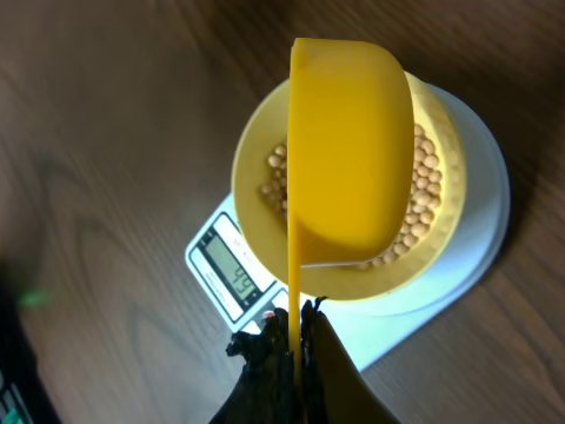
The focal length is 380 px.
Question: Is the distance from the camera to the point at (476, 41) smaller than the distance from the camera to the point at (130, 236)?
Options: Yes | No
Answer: Yes

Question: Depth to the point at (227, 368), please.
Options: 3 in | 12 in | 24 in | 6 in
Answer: 12 in

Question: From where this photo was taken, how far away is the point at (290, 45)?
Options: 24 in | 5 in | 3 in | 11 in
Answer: 11 in

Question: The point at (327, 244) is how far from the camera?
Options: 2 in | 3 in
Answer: 3 in

